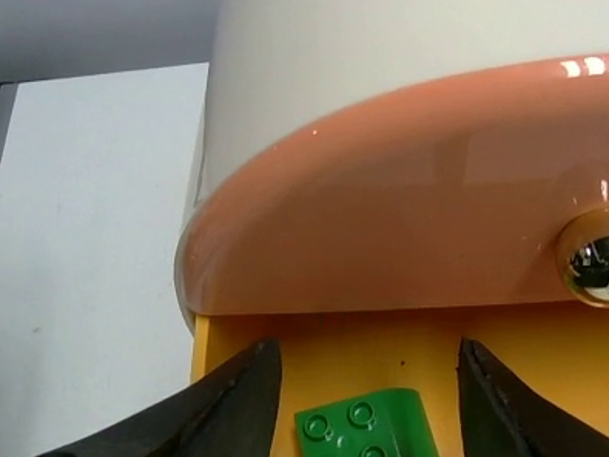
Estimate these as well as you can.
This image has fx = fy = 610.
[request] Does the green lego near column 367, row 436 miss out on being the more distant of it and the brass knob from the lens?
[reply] no
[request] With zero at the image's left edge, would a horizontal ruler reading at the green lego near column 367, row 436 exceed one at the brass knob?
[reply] no
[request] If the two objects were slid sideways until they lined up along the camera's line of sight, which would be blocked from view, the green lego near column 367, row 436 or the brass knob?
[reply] the green lego
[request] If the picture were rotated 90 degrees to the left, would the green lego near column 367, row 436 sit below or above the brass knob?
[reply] below
